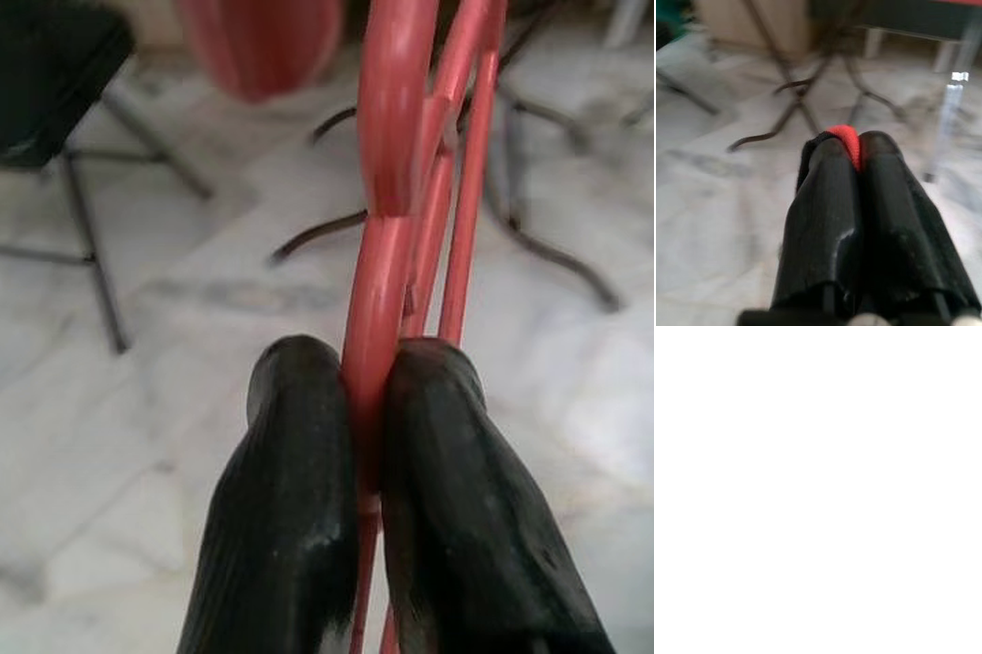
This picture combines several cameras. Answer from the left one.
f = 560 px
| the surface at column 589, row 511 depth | 79 cm |
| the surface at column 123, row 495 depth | 82 cm |
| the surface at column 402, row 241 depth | 8 cm |
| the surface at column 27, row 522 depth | 81 cm |
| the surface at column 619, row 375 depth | 91 cm |
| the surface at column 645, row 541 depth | 78 cm |
